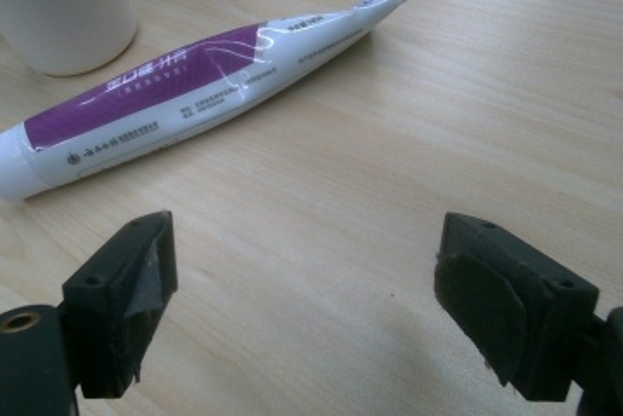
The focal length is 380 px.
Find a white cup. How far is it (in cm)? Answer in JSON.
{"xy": [66, 35], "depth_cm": 19.0}
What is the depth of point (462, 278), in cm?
8.5
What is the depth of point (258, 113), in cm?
18.1
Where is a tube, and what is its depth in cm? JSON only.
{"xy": [186, 91], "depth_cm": 16.0}
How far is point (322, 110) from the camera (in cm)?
17.8
